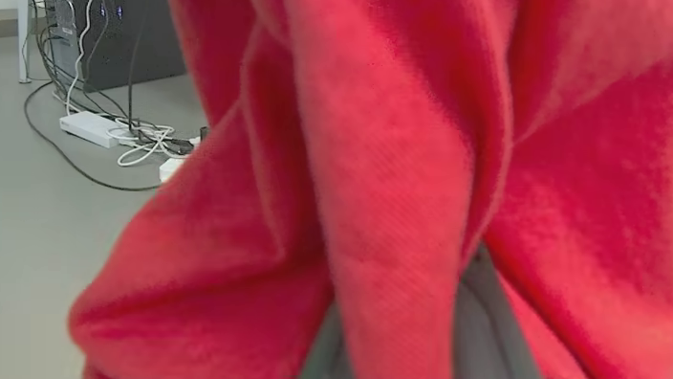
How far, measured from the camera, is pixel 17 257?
1.000 meters

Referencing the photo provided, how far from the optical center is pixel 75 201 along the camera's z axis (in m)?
1.183

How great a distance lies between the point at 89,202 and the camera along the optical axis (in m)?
1.185

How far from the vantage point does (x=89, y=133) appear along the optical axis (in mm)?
1480

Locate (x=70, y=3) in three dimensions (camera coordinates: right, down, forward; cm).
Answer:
(-86.1, -60.9, 164.7)

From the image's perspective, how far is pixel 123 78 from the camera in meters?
1.943

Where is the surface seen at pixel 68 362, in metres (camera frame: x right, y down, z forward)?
(-0.396, 0.257, 0.781)

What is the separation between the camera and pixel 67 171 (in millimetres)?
1313

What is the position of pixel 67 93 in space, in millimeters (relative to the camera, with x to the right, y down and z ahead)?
(-916, -334, 1763)

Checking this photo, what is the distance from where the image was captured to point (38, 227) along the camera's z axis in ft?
3.581

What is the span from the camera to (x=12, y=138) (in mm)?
1472

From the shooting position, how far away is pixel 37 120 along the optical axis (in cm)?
158.9
